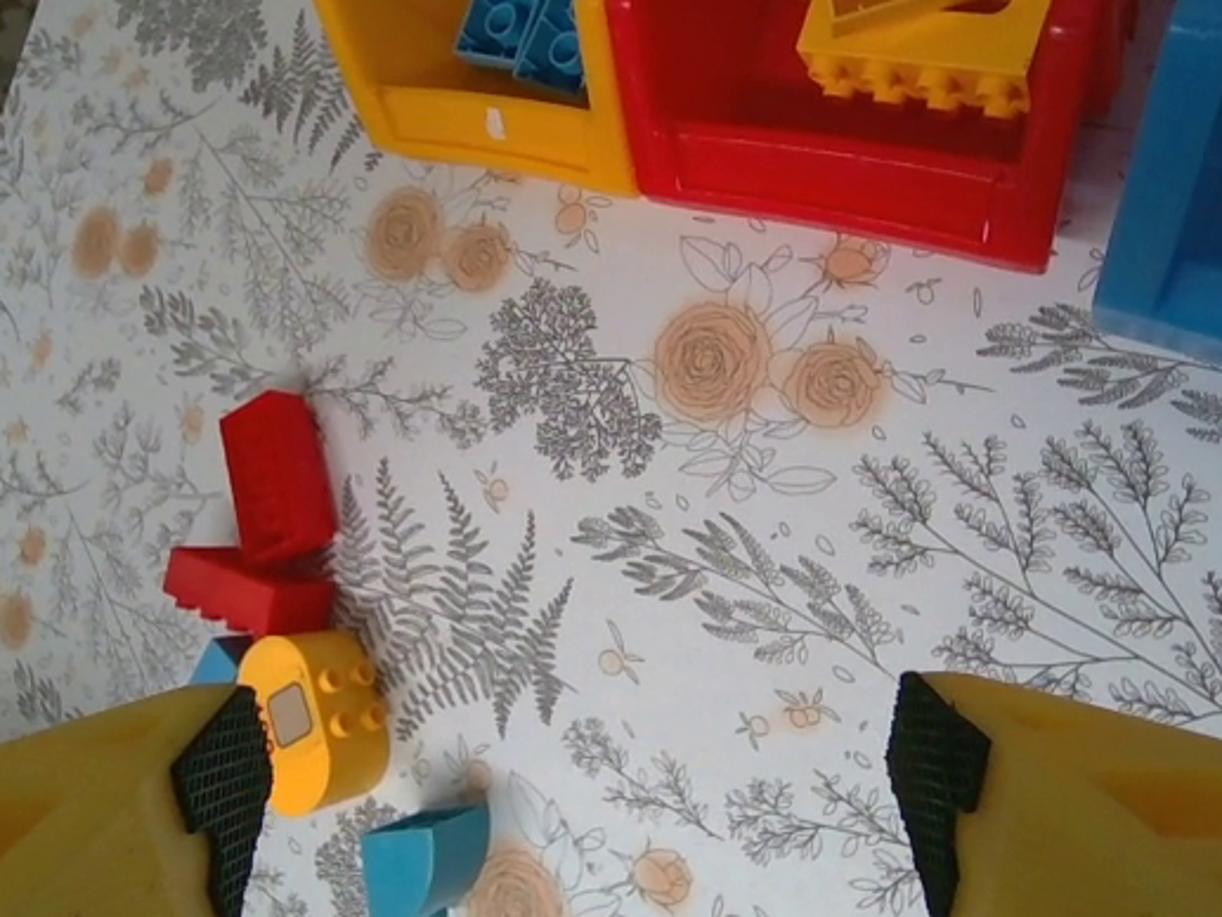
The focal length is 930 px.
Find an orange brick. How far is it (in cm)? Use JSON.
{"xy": [313, 714], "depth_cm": 32.3}
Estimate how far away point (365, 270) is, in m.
0.388
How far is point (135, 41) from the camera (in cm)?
50.4
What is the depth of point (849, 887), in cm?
25.6
